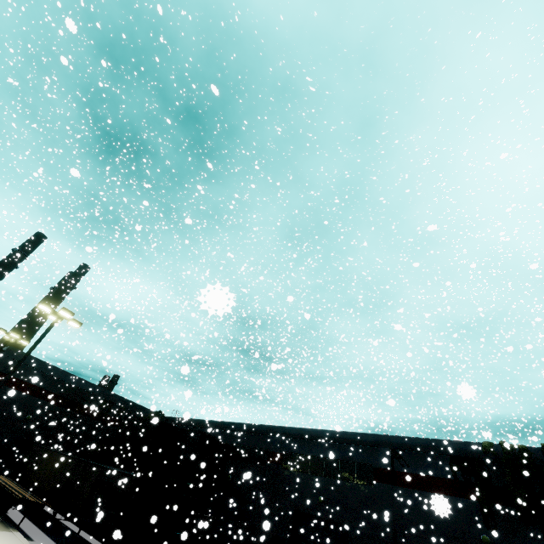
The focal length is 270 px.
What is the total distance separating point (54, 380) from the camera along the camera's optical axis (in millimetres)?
32281

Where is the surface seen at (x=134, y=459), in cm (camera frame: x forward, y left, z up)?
(2250, 1136, -1550)

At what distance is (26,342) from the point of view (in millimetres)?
22516

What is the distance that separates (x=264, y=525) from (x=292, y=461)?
2412 centimetres

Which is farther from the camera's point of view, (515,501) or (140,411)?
(140,411)

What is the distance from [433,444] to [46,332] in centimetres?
2591

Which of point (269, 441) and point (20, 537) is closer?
point (20, 537)

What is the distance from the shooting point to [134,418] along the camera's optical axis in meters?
27.2

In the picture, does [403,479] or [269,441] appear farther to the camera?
[269,441]

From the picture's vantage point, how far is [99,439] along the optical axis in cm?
3438

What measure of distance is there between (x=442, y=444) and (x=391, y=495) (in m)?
5.43

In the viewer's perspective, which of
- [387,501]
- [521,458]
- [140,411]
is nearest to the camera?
[521,458]

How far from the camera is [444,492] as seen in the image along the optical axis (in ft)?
63.2

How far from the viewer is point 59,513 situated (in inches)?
920

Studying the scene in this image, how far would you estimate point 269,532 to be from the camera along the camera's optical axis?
78.2 ft

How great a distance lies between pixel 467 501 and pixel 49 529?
28.4 meters

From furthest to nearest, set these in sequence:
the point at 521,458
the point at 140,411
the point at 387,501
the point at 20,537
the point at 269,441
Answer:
the point at 140,411
the point at 269,441
the point at 387,501
the point at 521,458
the point at 20,537

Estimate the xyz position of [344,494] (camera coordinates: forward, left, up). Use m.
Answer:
(22.50, -6.01, -18.39)

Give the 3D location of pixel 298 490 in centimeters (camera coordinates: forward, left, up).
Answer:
(2467, -243, -1978)

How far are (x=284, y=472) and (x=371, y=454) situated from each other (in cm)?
881

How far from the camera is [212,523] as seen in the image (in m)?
23.0

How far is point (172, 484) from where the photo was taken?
1998 centimetres

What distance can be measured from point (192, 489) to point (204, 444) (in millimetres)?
4369
